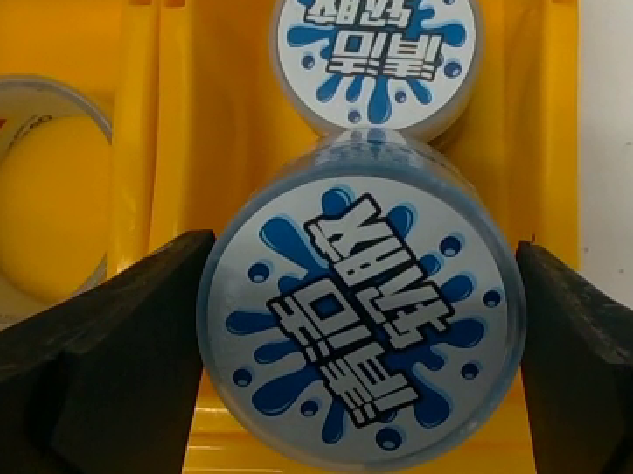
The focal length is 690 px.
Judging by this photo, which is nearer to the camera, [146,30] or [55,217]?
[146,30]

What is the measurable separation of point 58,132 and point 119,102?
0.309 feet

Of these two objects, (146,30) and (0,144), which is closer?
(146,30)

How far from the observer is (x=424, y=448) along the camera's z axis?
0.412 ft

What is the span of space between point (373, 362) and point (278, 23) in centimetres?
11.7

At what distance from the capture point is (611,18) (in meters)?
0.254

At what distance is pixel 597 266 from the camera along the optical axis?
0.252 m

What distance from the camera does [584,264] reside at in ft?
0.828

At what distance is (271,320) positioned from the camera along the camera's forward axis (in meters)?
0.123

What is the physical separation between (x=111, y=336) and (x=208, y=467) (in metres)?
0.104

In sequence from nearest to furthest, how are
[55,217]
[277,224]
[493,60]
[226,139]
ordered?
[277,224] → [226,139] → [493,60] → [55,217]

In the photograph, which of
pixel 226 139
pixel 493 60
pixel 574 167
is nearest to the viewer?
pixel 574 167

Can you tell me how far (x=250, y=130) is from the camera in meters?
0.257

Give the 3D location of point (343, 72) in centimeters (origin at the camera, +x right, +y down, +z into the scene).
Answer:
(0.8, -4.8, 19.6)

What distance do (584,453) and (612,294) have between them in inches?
6.97

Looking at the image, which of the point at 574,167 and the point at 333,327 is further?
the point at 574,167

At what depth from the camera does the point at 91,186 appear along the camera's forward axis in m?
0.280

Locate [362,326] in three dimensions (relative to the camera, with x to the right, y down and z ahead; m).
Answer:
(0.008, 0.015, 0.121)

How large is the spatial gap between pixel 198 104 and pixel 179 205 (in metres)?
0.032

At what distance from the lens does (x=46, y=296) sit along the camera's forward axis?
280 millimetres

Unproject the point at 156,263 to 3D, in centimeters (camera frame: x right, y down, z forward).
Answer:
(-2.9, 0.4, 12.9)

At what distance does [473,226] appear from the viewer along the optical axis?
0.379 feet

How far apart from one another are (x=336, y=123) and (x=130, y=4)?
70 mm
